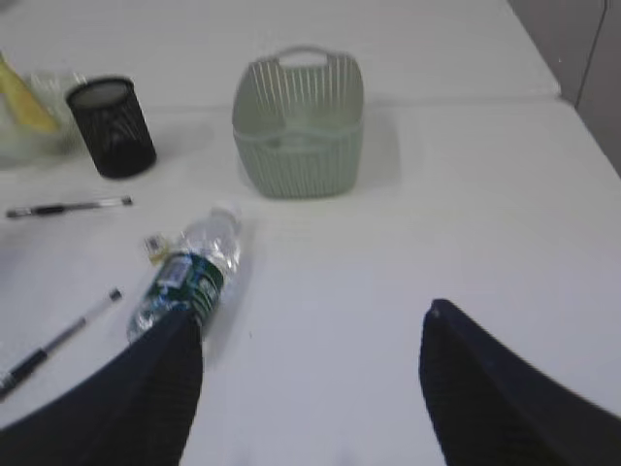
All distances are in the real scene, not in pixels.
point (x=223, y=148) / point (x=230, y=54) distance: 12.6 in
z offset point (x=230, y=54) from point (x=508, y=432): 33.3 in
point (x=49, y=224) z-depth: 23.0 in
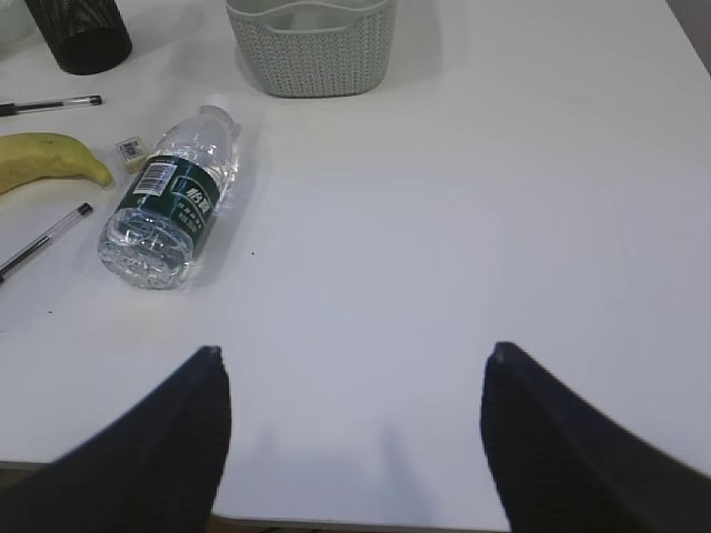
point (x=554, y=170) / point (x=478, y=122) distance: 3.3 in
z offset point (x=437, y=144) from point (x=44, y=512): 16.4 in
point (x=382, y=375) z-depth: 13.8 in
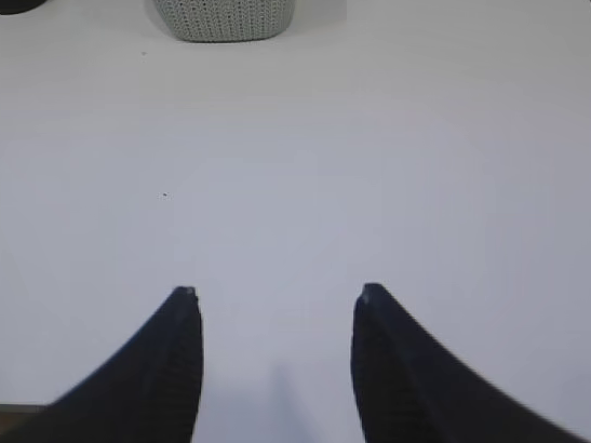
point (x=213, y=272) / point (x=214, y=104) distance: 6.7 in
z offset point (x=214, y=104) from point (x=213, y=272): 3.8 in
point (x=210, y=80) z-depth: 19.2 in
